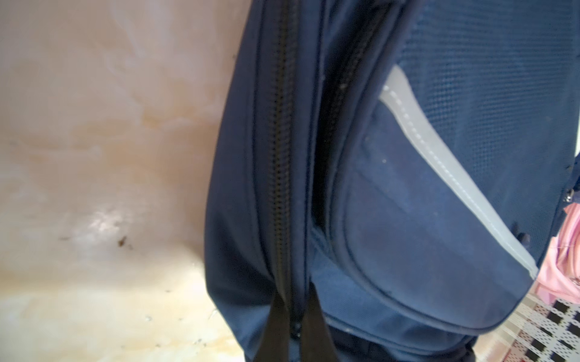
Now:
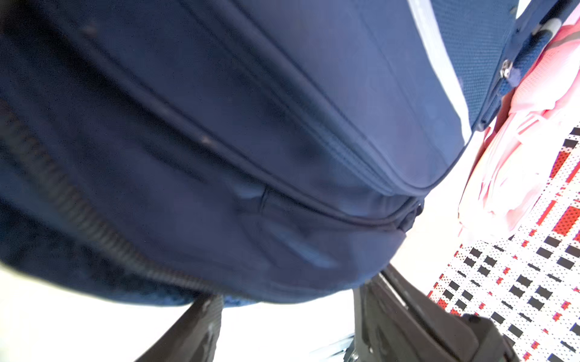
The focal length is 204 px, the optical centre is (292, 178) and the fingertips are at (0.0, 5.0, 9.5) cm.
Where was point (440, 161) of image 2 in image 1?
[510, 299]
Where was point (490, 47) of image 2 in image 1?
[549, 193]
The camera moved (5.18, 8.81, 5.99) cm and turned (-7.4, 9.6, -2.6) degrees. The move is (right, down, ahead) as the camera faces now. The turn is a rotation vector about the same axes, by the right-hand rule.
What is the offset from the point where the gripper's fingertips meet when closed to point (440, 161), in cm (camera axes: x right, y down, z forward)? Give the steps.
Same point in image 1: (510, 299)
Lens distortion: small
With the camera's turn undone = (510, 299) rotated by (7.4, -9.6, 2.6) degrees = (434, 259)
Shift in y = 259 - 161 = 98 px
Pixels from centre = 259 - 178 = 81 px
Depth = (focal length * move down - pixels from centre * move ahead) / shift = (204 * 8.81 - 81 * 5.99) / 98 = (1797.24 - 485.19) / 98 = 1312.05 / 98 = 13.4 cm
Right of the camera = (x - centre x) * depth / focal length = (440 - 292) * 13.4 / 204 = 9.7 cm
Down from the camera = (y - centre y) * depth / focal length = (161 - 178) * 13.4 / 204 = -1.1 cm
From the fingertips = (right, down, depth) - fingertips = (9.7, -1.1, 13.4) - (0.0, 5.0, 9.5) = (9.7, -6.1, 3.9) cm
Is that point where the fingertips would close? no
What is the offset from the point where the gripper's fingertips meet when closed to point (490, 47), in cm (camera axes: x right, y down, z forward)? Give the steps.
Same point in image 1: (549, 193)
Lens distortion: small
With the camera's turn undone = (549, 193) rotated by (7.4, -9.6, 2.6) degrees = (474, 175)
Shift in y = 175 - 47 = 128 px
Pixels from centre = 175 - 178 = -3 px
Depth = (focal length * move down - pixels from centre * move ahead) / shift = (204 * 8.81 - (-3) * 5.99) / 128 = (1797.24 - (-17.97)) / 128 = 1815.21 / 128 = 14.2 cm
Right of the camera ≈ 13.9 cm
Down from the camera ≈ -8.6 cm
From the fingertips = (right, down, depth) - fingertips = (13.9, -8.6, 14.2) - (0.0, 5.0, 9.5) = (13.9, -13.6, 4.7) cm
Is that point where the fingertips would close? no
